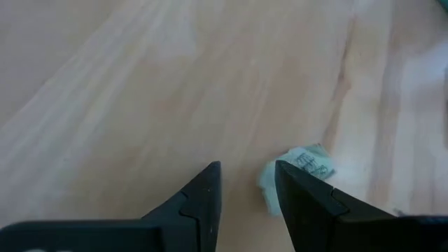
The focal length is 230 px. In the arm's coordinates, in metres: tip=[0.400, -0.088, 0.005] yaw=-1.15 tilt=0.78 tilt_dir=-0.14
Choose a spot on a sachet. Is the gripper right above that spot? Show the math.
Sachet: at (269, 190)
Spot straight below the gripper: (241, 168)
Gap right in the image ≈ 0.015 m
Gap up in the image ≈ -0.010 m
Image right, in the arm's axes = (cos(yaw), sin(yaw)) = (cos(-1.15), sin(-1.15)) = (0.408, -0.913)
Image up, in the arm's axes = (-sin(yaw), cos(yaw)) = (0.913, 0.408)
Move = gap right × image right + gap up × image up = 0.015 × (0.408, -0.913) + (-0.010) × (0.913, 0.408) = (-0.003, -0.018) m
Goal = tip + move = (0.400, -0.088) + (-0.003, -0.018) = (0.397, -0.106) m
Distance to move = √((-0.003)² + (-0.018)²) = 0.018 m
Lined up (within 0.02 m)? 0.018 < 0.02, so yes
